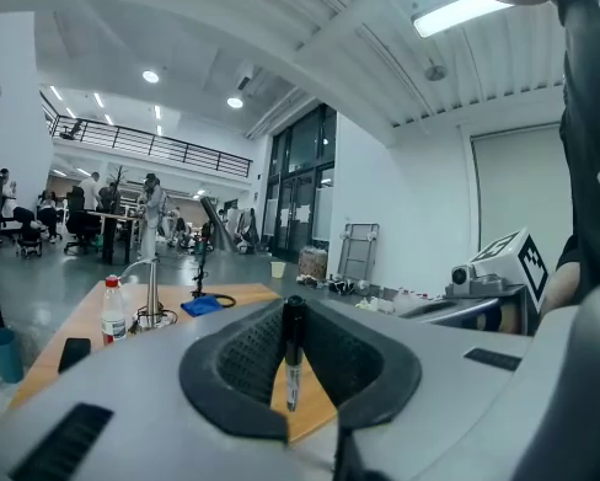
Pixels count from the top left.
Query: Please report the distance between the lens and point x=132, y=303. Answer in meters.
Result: 0.62
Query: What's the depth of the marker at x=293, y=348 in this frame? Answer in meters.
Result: 0.10
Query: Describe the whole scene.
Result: The view looks past a gripper with dark, textured fingers toward a wooden table with a bottle and other items on it. Behind it is a spacious white-walled room with a railed upper level, tall dark-framed windows and ceiling lights. Several people are at the far left, and part of someone is visible at the right edge.
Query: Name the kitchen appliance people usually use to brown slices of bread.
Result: A toaster
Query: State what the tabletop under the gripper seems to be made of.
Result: Wood
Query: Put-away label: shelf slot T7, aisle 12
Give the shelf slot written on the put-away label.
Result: T7
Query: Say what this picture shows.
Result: A gripper holds a dark pen-like object above a wooden table in a large indoor workspace with people in the background.
